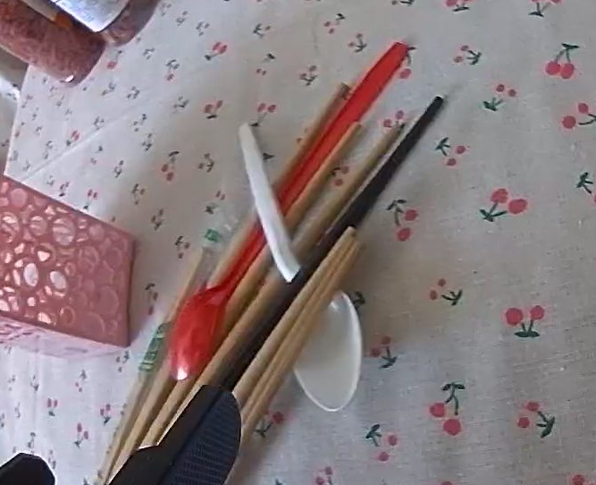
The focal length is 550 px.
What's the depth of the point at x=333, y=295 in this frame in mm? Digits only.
211
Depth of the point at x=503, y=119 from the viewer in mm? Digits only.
204
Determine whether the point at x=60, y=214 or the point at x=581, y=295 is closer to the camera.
point at x=581, y=295
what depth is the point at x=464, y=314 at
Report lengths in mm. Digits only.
190
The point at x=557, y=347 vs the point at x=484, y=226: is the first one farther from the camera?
No
